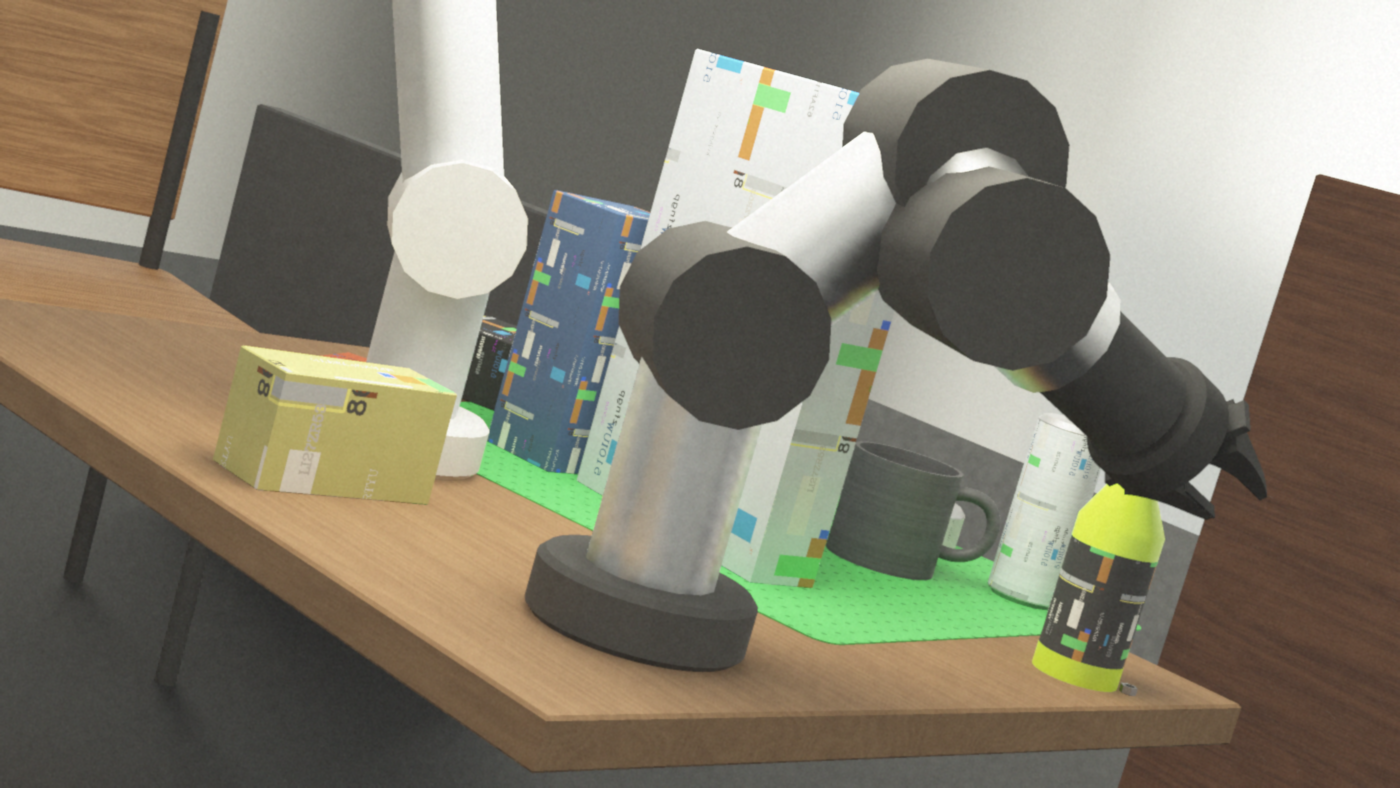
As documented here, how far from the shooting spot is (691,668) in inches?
44.00

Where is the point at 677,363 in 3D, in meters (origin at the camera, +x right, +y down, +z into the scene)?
(-0.011, -0.016, 1.088)

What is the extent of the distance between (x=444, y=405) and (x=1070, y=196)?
441 millimetres

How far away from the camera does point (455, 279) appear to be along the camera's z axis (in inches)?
53.90

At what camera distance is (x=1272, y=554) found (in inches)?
125.55

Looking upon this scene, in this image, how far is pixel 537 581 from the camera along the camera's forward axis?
1.14m

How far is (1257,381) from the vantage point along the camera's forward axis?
323.4cm

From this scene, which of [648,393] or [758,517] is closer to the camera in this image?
[648,393]

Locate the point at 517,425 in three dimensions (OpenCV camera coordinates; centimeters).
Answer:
(-13.2, 2.3, 153.9)

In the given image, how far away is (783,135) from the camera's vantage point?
1381mm

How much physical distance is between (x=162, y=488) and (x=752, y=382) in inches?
14.61

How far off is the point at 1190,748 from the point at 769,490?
6.858 feet

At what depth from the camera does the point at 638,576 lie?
3.698ft

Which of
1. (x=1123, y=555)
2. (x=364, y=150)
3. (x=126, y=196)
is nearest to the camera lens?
(x=1123, y=555)

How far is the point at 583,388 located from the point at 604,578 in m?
0.41

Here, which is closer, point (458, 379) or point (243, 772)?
point (458, 379)

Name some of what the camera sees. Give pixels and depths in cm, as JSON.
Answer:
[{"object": "box", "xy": [333, 427], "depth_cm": 126.1}, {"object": "can", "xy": [1043, 513], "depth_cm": 150.6}]

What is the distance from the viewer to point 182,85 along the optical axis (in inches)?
114.43
